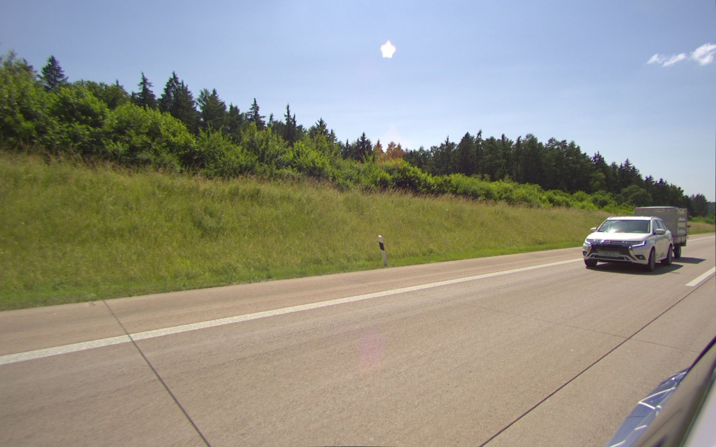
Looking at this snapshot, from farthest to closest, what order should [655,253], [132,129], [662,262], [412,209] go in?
[412,209] > [132,129] > [662,262] > [655,253]

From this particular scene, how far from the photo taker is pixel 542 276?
966 cm

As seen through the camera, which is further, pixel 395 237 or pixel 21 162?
pixel 395 237

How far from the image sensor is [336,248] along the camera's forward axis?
1452 centimetres

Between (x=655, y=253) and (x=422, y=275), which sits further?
(x=655, y=253)

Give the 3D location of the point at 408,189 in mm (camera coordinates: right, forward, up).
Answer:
(4432, 29875, 2285)

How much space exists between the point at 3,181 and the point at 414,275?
1240cm

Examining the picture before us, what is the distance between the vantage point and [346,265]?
11.7 m

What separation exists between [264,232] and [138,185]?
4820 mm

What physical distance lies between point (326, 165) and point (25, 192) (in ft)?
52.6

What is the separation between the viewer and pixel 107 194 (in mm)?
12477

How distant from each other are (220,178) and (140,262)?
9.69 metres

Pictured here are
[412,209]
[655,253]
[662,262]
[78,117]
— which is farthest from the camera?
[412,209]

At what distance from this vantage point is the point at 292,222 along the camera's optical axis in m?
15.9

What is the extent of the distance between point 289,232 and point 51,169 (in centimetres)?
823

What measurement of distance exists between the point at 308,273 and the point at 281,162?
1554 centimetres

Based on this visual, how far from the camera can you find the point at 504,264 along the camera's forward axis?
484 inches

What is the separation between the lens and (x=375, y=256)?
14.9 meters

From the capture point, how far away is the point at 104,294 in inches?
287

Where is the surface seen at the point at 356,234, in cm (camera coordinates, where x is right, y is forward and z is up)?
(13, 1654, -63)

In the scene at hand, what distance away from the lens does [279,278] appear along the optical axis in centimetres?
913

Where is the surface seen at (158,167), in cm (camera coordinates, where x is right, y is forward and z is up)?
(-881, 1675, 224)

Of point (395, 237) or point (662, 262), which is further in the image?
point (395, 237)
